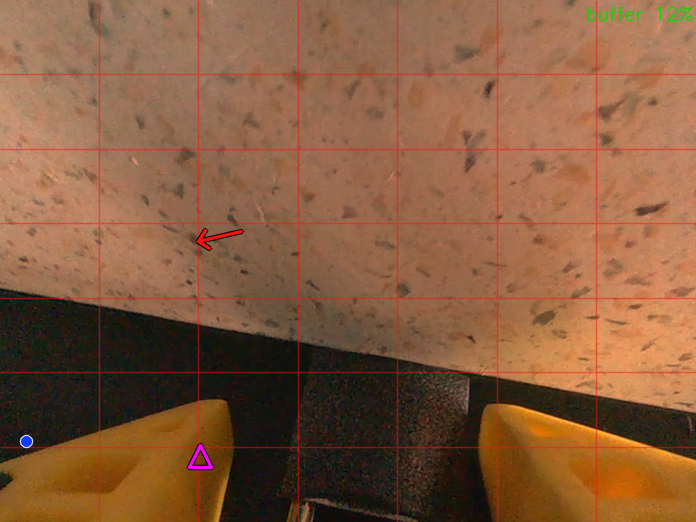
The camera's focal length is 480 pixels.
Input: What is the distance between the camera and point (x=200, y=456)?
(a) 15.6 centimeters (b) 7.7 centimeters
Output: (b) 7.7 centimeters
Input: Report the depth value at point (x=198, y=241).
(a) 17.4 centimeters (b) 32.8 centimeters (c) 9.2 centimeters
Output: (c) 9.2 centimeters
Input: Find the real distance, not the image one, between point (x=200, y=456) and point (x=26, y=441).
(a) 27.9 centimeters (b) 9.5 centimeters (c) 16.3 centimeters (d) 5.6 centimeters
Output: (d) 5.6 centimeters
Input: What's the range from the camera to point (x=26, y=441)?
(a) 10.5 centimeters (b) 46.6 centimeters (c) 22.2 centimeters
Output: (a) 10.5 centimeters
